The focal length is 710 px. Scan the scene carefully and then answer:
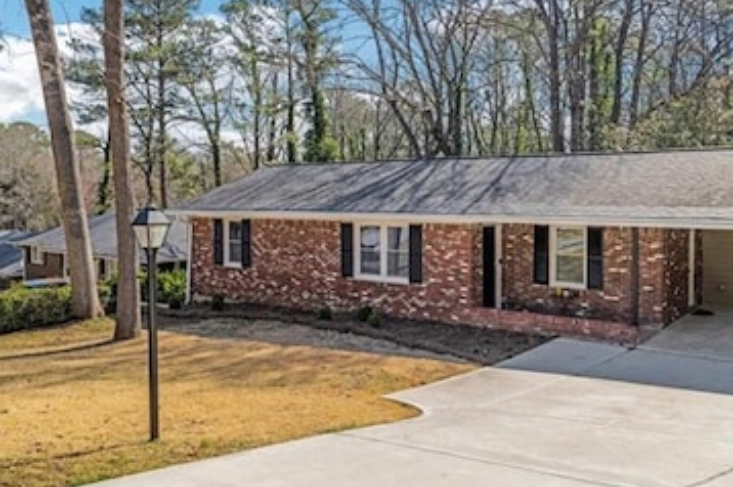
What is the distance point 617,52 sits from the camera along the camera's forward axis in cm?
2369

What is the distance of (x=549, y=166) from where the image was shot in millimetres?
15011

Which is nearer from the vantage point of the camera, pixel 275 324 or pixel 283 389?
pixel 283 389

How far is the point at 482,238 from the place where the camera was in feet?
45.8

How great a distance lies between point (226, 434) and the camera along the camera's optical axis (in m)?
6.90

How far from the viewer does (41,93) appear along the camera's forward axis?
1466cm

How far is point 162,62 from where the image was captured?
28270 millimetres

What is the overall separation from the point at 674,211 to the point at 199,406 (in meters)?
7.97

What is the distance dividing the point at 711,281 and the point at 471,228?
5.15 metres

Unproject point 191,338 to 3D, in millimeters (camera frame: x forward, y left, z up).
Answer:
(13617, 3286, -1776)

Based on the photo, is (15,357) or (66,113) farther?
(66,113)

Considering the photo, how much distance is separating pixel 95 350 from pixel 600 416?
9117 millimetres

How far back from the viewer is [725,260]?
14.1 metres

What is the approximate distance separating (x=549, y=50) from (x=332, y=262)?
1350 centimetres

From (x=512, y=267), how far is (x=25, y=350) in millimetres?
8991

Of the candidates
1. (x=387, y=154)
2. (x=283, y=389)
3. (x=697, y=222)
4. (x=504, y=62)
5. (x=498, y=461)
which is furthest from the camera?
(x=387, y=154)

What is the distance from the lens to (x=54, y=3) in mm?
14052

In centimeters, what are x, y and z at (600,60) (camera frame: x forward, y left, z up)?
(2453, -830, 649)

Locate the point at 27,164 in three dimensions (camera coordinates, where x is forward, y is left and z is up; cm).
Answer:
(3862, 1813, 428)

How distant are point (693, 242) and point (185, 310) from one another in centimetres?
1138

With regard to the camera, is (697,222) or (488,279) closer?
(697,222)

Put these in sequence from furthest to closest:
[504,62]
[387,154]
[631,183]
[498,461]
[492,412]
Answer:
[387,154]
[504,62]
[631,183]
[492,412]
[498,461]

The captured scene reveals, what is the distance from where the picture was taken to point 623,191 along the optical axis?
1271 cm
